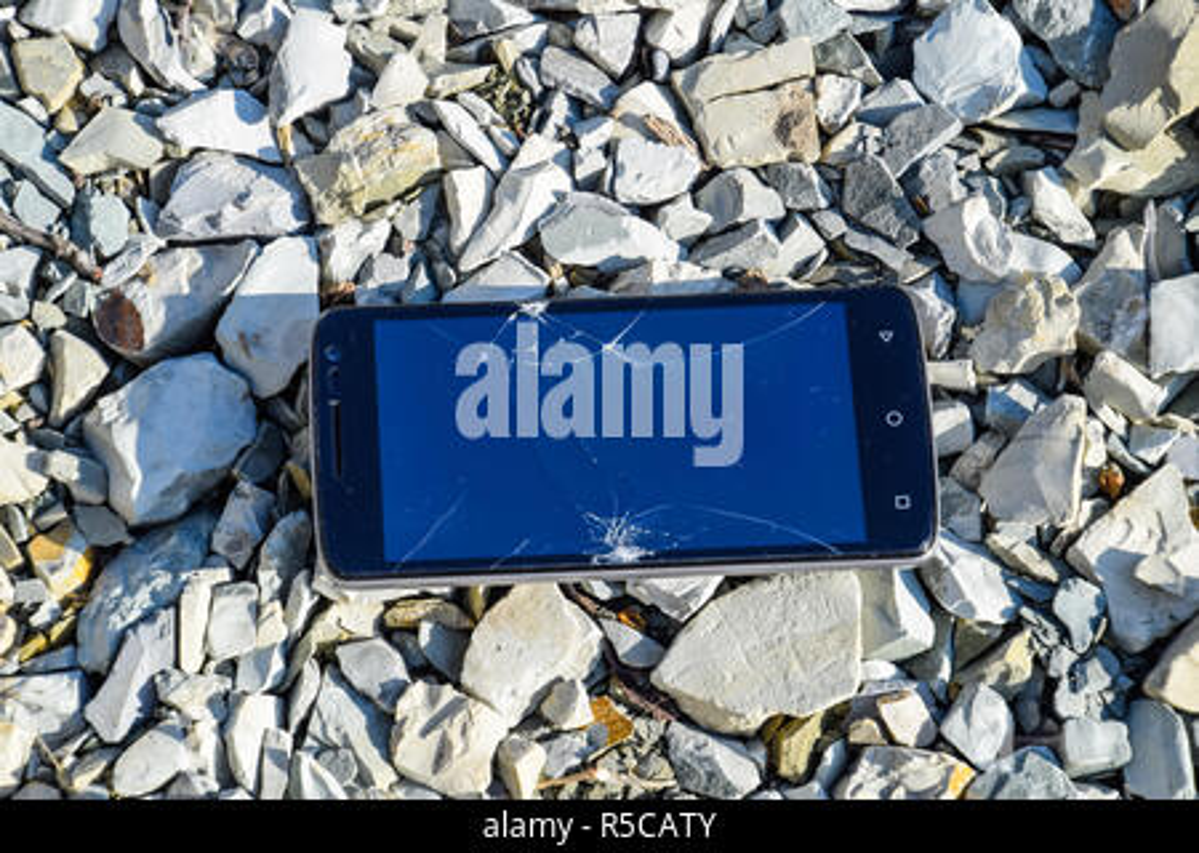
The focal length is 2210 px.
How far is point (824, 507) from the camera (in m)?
0.512
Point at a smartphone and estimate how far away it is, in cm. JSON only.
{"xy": [619, 438], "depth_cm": 51.4}
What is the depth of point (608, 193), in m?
0.543
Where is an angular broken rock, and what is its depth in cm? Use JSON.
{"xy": [768, 651], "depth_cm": 52.2}
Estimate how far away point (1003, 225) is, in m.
0.542
